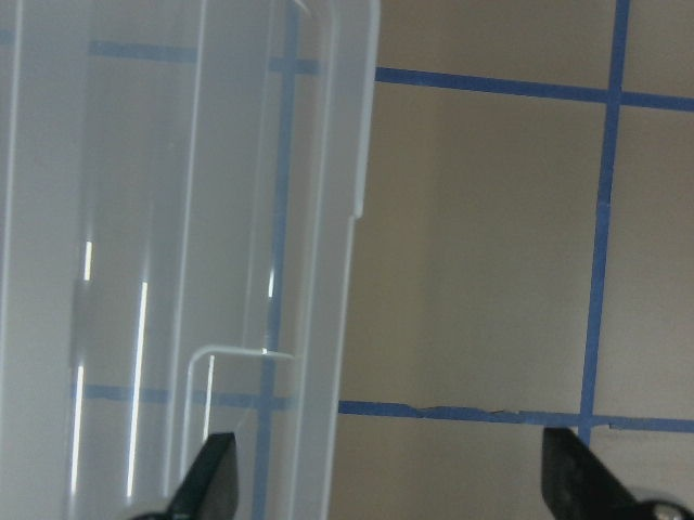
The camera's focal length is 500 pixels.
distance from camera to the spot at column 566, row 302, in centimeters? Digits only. 37.5
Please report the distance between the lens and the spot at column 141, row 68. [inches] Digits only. 13.7
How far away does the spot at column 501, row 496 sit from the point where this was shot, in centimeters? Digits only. 38.2
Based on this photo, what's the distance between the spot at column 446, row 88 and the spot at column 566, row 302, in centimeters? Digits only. 18.0
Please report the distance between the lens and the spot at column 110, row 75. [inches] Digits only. 13.6
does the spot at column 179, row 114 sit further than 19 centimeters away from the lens yes
